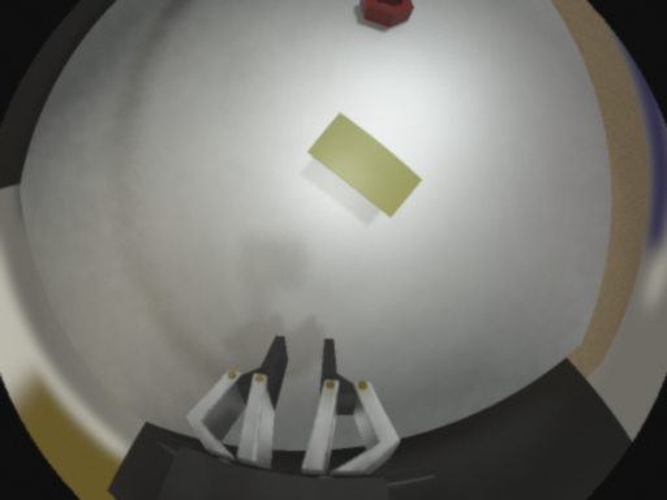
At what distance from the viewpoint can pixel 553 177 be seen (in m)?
0.141

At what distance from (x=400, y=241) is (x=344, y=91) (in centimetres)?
12.4

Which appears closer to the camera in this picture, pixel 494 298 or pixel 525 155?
pixel 525 155

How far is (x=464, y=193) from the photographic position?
155mm

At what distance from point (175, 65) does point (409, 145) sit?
0.233m

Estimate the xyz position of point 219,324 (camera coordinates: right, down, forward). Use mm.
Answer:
(-120, 79, 203)

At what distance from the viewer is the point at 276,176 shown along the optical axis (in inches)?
6.14

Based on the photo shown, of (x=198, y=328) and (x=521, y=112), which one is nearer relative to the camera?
(x=521, y=112)

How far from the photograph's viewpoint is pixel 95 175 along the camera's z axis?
15.0 cm

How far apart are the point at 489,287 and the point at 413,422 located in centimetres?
25.2

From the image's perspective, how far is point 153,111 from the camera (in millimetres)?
133

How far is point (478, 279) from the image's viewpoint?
17.8 centimetres

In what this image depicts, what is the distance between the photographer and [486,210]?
15.8cm

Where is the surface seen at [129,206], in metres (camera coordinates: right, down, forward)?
(-0.221, -0.047, 0.164)

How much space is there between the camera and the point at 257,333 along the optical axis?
0.203 m

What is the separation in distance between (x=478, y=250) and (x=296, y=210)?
0.531 ft

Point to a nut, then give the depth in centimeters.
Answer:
(387,13), 9.4 centimeters

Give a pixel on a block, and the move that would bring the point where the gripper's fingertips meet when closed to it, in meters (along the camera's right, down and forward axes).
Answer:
[365, 164], offset (0.036, -0.113, -0.010)

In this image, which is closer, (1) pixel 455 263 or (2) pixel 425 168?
(2) pixel 425 168
